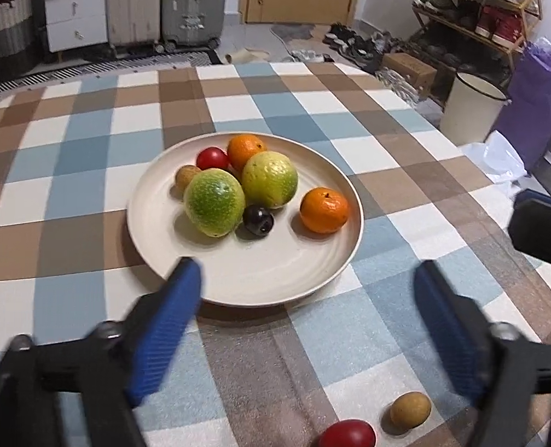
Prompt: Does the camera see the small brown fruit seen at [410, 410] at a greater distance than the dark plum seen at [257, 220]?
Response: no

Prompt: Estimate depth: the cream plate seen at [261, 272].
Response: 260 millimeters

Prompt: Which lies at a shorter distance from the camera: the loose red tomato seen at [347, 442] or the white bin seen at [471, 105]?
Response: the loose red tomato

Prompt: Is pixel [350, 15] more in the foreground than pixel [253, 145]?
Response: no

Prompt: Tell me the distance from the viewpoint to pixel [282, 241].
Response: 283 millimeters

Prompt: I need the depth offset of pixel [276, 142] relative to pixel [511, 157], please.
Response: -768 millimeters

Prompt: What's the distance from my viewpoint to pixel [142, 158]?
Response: 339 millimeters

